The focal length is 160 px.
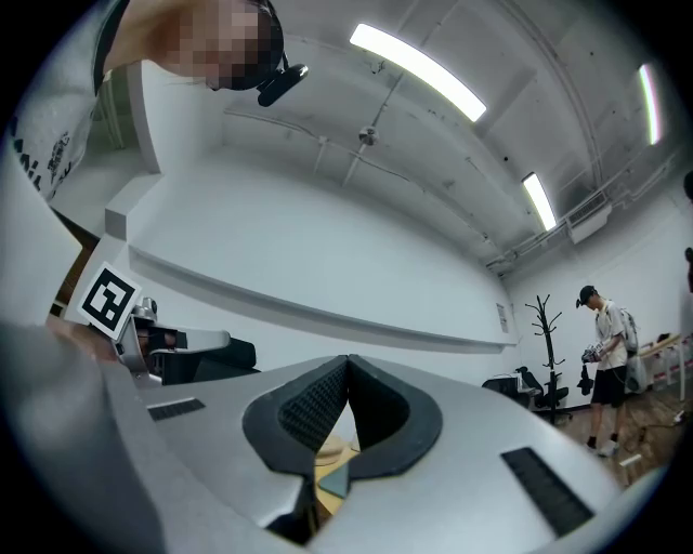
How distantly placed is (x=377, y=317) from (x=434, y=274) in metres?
1.090

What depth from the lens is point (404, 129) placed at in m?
1.458

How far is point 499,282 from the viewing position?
290.2cm

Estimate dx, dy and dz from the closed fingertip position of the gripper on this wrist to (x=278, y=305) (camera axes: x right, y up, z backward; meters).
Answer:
(-0.521, -0.183, -1.081)

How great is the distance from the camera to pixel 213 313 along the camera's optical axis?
96.5 centimetres

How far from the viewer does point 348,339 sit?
4.222 feet

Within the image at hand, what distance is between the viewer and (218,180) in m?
1.267

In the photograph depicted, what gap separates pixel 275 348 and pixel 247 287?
1.557 feet

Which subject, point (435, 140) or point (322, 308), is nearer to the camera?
point (322, 308)

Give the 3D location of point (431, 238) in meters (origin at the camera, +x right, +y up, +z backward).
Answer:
(1.243, 0.541, -2.246)

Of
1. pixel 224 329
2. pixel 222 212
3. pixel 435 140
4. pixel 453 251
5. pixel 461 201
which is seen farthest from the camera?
pixel 453 251

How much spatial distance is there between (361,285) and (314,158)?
1.589 meters

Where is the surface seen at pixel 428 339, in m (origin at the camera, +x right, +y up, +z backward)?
(0.878, -0.702, -1.614)

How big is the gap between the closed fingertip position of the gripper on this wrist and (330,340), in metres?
1.219

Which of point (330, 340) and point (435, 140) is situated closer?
point (330, 340)

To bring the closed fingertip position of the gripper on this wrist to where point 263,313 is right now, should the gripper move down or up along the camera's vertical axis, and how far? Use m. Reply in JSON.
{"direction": "down", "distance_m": 0.231}

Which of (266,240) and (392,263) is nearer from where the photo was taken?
(266,240)

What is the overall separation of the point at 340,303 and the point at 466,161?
92.41 inches

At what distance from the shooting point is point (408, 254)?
6.064ft

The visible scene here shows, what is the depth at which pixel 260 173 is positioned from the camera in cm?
151.1

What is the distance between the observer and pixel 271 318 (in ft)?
3.688

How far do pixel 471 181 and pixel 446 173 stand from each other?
1.340 feet

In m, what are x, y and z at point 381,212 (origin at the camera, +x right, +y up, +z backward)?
(0.437, 0.805, -2.010)

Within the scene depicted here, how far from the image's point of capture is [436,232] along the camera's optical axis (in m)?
2.420

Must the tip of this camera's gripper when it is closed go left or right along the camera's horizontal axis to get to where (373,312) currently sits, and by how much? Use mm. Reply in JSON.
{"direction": "right", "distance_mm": 216}

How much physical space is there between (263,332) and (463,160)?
9.439 feet

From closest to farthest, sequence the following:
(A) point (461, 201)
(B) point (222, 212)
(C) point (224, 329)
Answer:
(C) point (224, 329) → (B) point (222, 212) → (A) point (461, 201)
